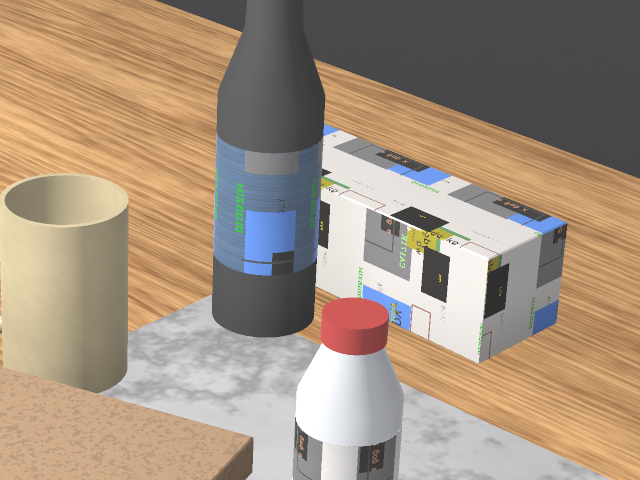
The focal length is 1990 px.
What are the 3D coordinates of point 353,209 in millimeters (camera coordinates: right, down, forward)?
(19, -18, 1155)

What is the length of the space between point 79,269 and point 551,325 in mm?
294

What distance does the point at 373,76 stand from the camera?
3.341 meters

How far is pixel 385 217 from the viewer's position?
1139 millimetres

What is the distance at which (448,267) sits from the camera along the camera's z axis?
111.6cm

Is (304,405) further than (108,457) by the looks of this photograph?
No

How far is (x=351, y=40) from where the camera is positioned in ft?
11.460

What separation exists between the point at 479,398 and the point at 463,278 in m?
0.069

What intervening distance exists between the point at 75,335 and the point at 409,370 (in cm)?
19.1

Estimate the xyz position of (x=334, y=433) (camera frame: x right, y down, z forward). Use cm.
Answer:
(0.6, 8.6, 88.4)

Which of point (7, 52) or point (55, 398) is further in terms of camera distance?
point (7, 52)

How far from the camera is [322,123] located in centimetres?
110.4

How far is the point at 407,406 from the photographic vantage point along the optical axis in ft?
3.531

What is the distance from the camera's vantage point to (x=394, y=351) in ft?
3.712

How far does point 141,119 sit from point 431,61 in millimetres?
2035

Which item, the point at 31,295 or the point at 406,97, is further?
the point at 406,97

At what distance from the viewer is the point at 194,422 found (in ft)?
3.310
